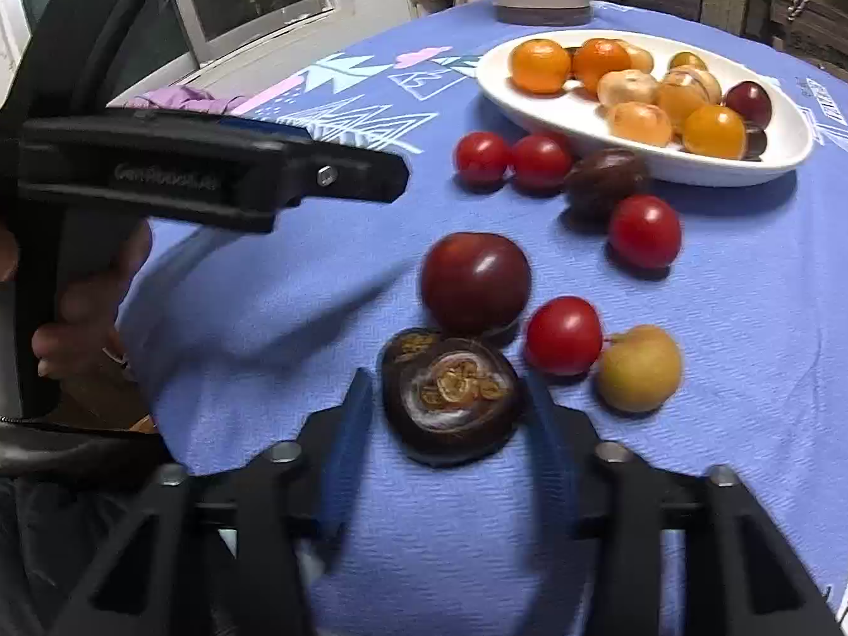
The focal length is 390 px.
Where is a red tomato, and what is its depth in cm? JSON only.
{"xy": [563, 333], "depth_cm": 11.6}
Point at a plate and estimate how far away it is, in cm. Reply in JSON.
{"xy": [573, 113], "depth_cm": 24.4}
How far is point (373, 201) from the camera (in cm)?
13.2
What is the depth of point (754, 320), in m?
0.127
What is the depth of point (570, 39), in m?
0.308
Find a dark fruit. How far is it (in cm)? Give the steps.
Location: (475, 275)
Edge pixels: (420, 284), (531, 284)
Apparent span = 531 − 420 = 111 px
Real span ≈ 3.7 cm
Distance = focal length × real span / apparent span = 390 × 3.7 / 111 = 13.0 cm
